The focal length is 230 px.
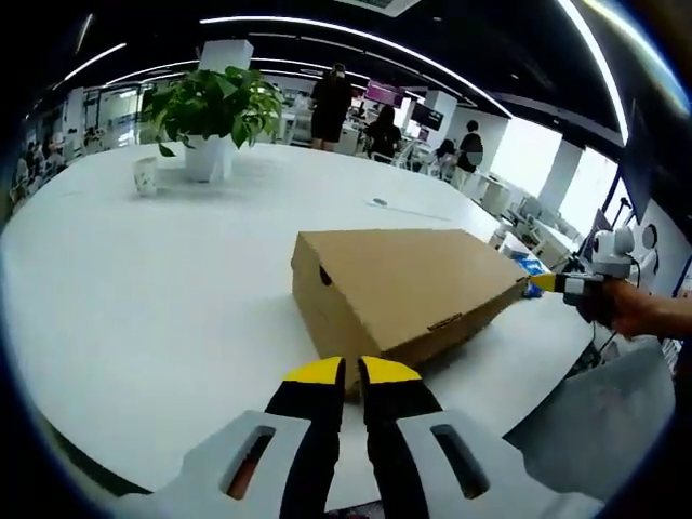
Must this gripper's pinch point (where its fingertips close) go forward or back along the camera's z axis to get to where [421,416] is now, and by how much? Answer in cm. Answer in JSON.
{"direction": "back", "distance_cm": 6.4}

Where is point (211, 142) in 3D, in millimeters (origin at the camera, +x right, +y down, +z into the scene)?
(-333, -270, 407)

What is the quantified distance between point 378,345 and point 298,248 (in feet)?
0.477

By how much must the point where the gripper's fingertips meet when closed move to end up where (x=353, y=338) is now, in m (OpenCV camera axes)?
(0.002, 0.006, 0.030)

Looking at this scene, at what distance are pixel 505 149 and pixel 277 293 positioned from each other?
20.621ft

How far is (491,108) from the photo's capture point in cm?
443.1

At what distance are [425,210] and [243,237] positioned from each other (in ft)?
1.815

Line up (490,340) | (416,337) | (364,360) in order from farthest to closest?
(490,340), (416,337), (364,360)

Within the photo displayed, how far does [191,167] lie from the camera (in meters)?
0.437

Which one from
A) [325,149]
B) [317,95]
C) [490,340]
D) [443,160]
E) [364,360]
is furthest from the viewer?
[443,160]

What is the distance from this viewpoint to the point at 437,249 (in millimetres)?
258

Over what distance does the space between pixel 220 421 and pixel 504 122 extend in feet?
22.543

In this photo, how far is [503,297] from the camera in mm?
223

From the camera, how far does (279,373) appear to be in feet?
0.639

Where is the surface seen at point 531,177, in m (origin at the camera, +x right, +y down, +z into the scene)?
(4.015, -1.814, 3.792)

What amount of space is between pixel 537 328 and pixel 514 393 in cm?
21.7

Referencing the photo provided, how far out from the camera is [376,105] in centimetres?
312.0

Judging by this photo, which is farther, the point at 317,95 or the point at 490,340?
the point at 317,95

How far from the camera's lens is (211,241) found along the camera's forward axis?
0.315 m

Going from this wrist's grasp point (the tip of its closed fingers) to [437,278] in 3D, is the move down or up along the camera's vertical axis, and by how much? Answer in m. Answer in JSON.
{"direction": "up", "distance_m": 0.031}

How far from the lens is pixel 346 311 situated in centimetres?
16.2

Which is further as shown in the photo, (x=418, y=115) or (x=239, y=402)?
(x=418, y=115)

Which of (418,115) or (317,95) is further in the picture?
(418,115)

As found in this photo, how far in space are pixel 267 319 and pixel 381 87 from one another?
3.689 metres

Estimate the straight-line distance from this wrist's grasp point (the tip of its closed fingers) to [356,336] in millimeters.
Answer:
26

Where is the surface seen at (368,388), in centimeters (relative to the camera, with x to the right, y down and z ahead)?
(0.6, 5.4, 8.3)

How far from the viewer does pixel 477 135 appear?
3038 millimetres
